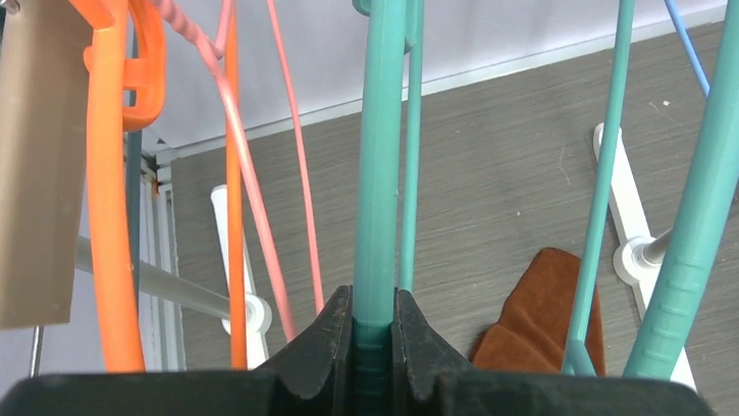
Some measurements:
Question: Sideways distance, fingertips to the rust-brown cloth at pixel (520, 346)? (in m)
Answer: 0.163 meters to the right

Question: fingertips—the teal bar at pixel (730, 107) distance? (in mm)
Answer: 110 millimeters

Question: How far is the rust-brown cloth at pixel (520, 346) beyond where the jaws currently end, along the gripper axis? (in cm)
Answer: 14.6 centimeters

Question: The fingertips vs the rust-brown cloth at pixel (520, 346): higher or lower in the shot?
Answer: higher

